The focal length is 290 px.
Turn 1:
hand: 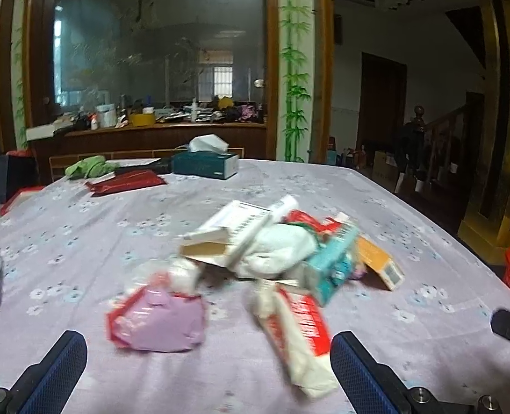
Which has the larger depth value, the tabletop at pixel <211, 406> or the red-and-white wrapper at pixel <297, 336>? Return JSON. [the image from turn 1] {"value": "red-and-white wrapper"}
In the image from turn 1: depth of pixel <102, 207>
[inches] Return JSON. {"value_in": 18.8}
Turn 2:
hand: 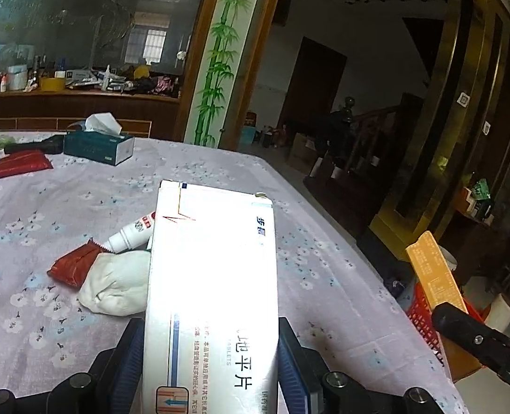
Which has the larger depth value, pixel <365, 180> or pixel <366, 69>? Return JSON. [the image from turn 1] {"value": "pixel <366, 69>"}
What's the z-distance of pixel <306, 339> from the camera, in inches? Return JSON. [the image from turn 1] {"value_in": 7.1}
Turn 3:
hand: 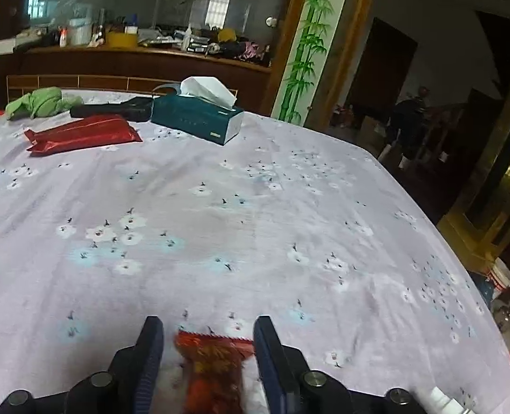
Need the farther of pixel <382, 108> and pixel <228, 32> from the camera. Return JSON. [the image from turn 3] {"value": "pixel <382, 108>"}
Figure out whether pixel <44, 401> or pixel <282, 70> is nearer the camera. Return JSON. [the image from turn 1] {"value": "pixel <44, 401>"}
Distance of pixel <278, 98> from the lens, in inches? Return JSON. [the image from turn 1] {"value_in": 49.4}
